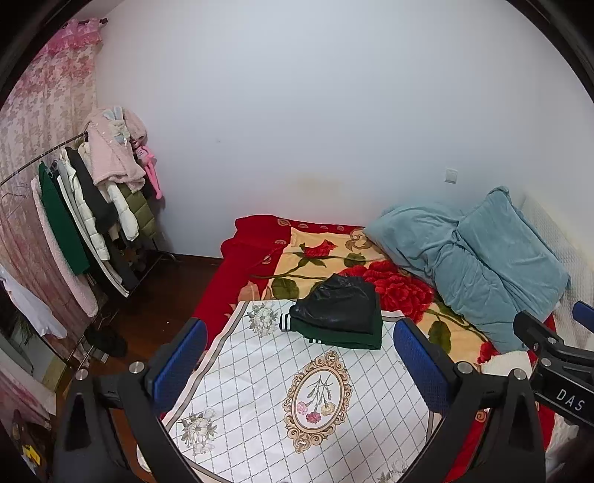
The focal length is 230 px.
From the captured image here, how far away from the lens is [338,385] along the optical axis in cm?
63.7

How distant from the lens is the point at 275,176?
4.477 ft

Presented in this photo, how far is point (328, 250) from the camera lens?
4.000ft

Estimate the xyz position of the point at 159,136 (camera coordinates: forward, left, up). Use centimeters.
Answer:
(129.5, 101.7, 81.9)

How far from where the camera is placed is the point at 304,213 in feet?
4.842

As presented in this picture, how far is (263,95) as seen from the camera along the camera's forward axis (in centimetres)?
106.6

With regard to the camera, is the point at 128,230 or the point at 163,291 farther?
the point at 163,291

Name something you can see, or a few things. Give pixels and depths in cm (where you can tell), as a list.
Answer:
- clothes rack (85, 208)
- folded black leather-like garment (336, 307): 79.0 cm
- red rose-patterned blanket (319, 256): 118.0 cm
- blue-grey duvet (479, 256): 78.6 cm
- white checked floral cloth (260, 390): 62.5 cm

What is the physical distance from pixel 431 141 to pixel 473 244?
61.4cm

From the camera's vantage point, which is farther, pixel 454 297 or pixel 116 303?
pixel 116 303

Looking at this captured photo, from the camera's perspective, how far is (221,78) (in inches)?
40.02

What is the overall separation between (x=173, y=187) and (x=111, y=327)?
3.926ft

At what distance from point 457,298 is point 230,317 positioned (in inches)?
37.43

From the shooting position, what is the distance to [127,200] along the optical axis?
111.9 centimetres

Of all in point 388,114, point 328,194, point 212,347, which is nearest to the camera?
point 212,347

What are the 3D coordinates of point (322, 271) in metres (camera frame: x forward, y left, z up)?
(1.087, -0.112, -0.105)

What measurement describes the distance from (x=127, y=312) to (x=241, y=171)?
141.8 cm

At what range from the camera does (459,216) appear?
93.8cm
